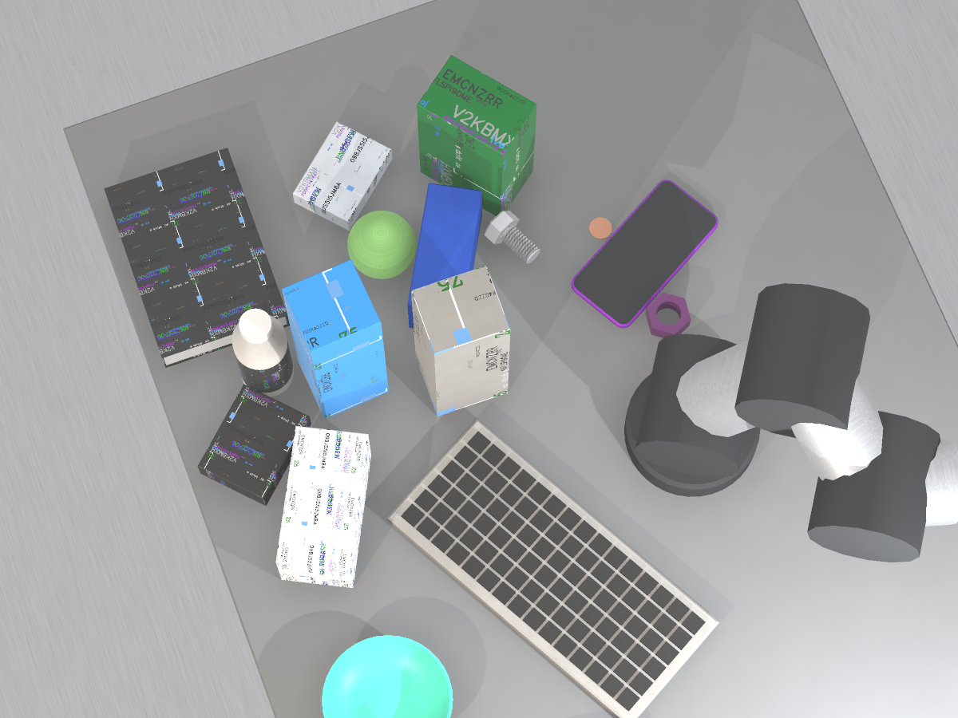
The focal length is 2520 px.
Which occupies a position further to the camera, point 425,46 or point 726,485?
point 425,46

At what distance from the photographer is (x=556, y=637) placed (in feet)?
7.70

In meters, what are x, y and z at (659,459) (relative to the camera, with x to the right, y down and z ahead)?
(0.168, 0.094, 2.345)

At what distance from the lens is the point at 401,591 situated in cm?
237.8

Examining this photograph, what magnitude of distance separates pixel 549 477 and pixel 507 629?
153 millimetres

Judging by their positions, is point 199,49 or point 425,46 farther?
point 199,49

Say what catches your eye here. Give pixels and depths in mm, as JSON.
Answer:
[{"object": "bolt", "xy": [511, 236], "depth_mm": 2463}]

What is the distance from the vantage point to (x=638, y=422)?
2.39 meters

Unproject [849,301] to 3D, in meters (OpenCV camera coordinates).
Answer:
(0.313, -0.049, 2.130)

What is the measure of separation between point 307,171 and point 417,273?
0.560 feet

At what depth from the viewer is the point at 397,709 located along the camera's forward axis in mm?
2340

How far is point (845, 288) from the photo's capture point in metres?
2.47

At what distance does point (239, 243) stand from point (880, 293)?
0.63 metres

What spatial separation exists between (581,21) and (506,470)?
483 millimetres

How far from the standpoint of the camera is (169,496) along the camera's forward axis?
3.15 m

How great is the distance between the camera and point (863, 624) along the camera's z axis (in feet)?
7.77

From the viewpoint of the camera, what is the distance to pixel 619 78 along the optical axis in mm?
2540

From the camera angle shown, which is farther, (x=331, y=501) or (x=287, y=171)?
(x=287, y=171)
